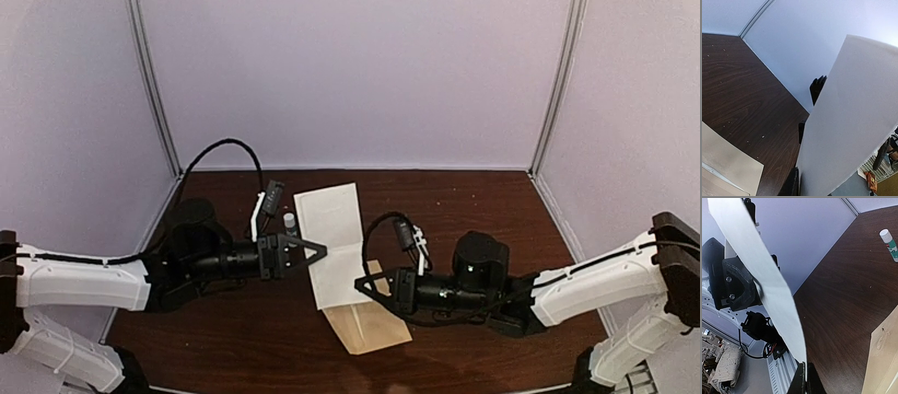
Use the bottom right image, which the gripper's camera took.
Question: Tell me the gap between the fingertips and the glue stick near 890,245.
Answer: That's about 12.2 inches.

